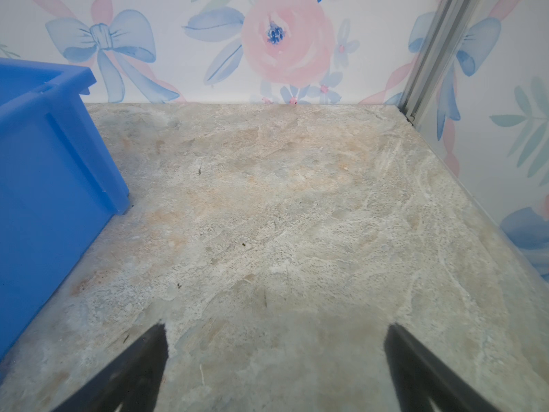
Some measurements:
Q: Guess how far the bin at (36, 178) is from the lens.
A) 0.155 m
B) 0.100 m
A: A) 0.155 m
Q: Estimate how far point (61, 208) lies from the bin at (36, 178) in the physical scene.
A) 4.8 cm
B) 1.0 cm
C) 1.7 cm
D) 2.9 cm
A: D) 2.9 cm
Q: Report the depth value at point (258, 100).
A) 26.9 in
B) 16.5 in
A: B) 16.5 in
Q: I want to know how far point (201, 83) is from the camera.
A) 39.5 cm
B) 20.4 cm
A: A) 39.5 cm
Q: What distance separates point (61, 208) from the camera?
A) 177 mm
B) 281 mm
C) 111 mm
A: A) 177 mm
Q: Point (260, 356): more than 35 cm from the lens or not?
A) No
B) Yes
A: A) No
